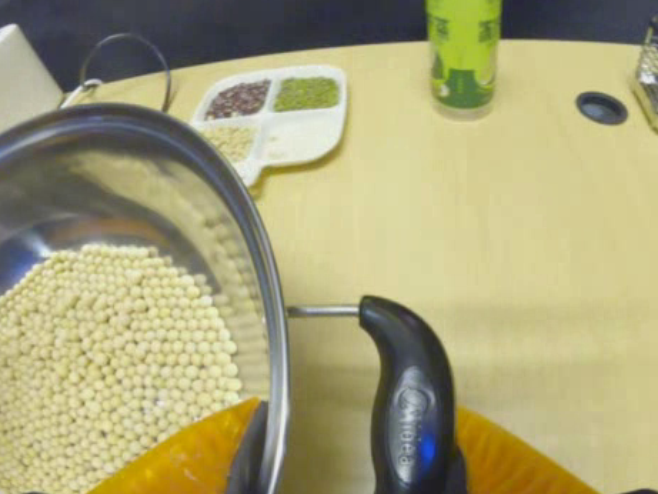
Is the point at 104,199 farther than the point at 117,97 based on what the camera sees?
No

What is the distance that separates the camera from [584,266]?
29.5cm

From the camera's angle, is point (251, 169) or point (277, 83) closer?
point (251, 169)

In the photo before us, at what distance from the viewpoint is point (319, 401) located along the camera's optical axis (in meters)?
0.270

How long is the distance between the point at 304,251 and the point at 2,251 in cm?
21.5

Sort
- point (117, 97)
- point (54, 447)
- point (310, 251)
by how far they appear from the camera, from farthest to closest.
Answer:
point (117, 97)
point (310, 251)
point (54, 447)

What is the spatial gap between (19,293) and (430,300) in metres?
0.265

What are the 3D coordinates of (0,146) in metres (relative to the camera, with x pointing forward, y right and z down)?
(0.199, -0.181, -0.060)

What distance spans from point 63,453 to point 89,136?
7.09 inches

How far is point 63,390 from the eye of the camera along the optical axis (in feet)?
0.652

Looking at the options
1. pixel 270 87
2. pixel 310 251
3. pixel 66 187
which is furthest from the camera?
pixel 270 87

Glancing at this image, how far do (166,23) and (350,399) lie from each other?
62.4 centimetres

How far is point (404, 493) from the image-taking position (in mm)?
99

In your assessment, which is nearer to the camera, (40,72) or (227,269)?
(227,269)

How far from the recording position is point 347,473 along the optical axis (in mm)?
239

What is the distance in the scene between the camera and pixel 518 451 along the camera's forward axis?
0.342 ft

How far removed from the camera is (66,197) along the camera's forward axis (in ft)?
0.727

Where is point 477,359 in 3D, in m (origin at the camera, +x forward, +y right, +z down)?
(0.272, 0.094, 0.081)

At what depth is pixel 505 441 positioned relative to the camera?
0.363ft

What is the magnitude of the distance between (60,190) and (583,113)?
17.65 inches

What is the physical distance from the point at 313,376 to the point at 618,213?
0.273 meters

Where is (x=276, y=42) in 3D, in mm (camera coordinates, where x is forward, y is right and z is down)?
(611, -79, -341)

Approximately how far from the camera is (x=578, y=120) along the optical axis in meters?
0.383
